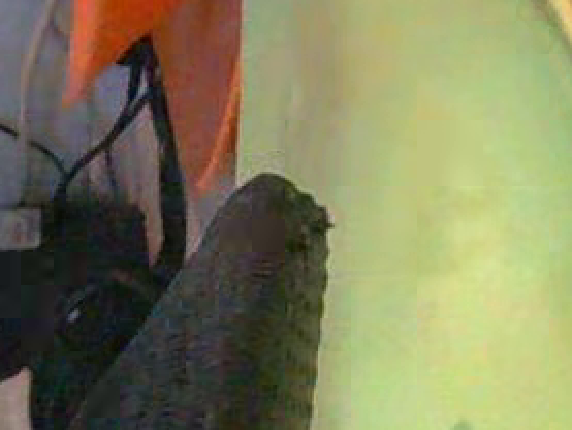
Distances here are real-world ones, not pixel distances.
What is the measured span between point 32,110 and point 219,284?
57.5cm

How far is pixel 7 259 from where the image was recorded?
59.4cm

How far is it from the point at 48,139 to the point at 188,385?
59.2 cm

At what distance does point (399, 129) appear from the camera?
0.169 metres

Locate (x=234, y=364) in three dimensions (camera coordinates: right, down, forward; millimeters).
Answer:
(-4, 12, 71)

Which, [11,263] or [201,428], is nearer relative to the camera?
[201,428]

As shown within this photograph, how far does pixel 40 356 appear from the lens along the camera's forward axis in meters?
0.597

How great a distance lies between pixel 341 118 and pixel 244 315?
12.6 centimetres

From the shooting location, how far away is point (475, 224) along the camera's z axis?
0.481ft

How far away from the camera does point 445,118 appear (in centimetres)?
15.2

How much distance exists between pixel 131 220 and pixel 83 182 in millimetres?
53

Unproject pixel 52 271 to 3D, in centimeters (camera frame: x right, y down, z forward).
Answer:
(-15.2, 3.7, 59.3)

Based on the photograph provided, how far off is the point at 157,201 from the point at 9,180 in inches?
6.17

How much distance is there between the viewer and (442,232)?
0.159 meters

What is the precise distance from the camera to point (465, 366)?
0.513 feet

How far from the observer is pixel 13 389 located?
60.4 centimetres

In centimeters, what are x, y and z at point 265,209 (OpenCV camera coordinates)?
(-0.2, 0.0, 9.3)

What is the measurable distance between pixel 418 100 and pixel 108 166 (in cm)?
49.6

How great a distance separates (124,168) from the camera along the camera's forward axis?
620 millimetres
